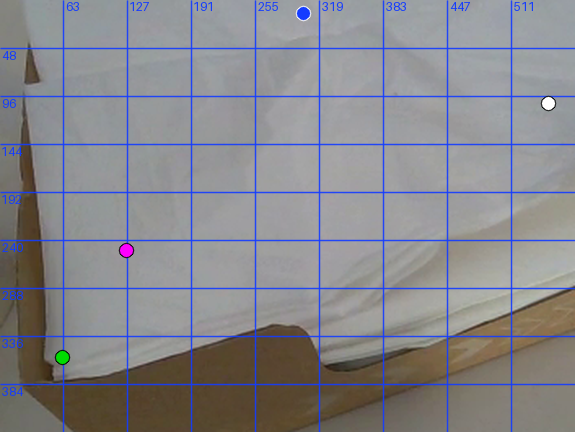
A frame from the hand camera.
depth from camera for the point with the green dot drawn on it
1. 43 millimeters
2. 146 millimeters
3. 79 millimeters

2.

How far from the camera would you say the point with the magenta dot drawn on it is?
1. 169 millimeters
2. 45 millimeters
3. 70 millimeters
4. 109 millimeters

1.

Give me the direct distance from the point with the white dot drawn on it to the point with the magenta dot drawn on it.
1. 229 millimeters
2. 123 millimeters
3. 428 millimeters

2.

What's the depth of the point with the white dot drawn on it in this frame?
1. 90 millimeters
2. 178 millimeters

2.

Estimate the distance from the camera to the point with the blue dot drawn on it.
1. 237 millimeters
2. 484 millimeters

1.

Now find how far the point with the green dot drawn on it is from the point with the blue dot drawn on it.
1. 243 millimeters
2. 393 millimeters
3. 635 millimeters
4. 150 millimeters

4.

